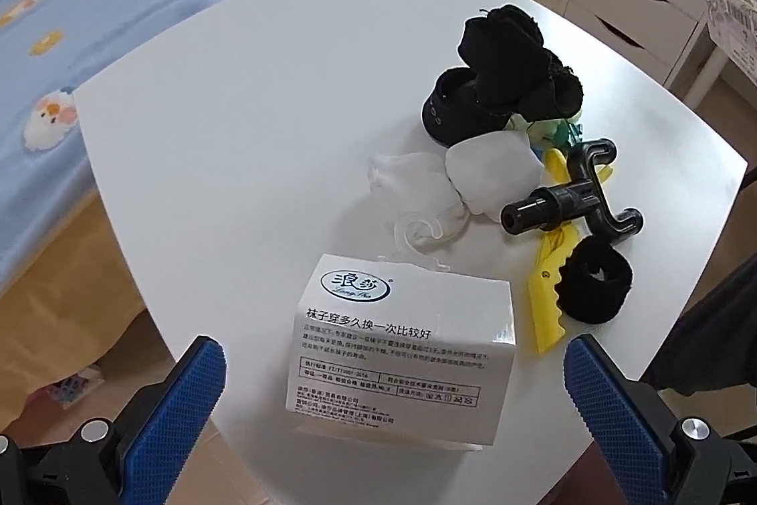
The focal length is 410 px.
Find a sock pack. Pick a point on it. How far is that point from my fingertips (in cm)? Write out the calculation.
Where the fingertips would meet: at (395, 335), depth ≈ 13.1 cm
Sock pack: at (404, 358), depth ≈ 11.2 cm
Ahead = object depth - fingertip depth = 11.2 - 13.1 = -1.9 cm
Right of the fingertips ≈ 0.3 cm
Down from the fingertips ≈ 0.2 cm
Straight-line distance = sqrt(ahead^2 + right^2 + down^2) = sqrt((-1.9)^2 + 0.3^2 + 0.2^2) = 1.9 cm
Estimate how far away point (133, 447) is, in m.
0.060
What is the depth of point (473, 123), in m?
0.181
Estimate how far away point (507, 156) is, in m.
0.157
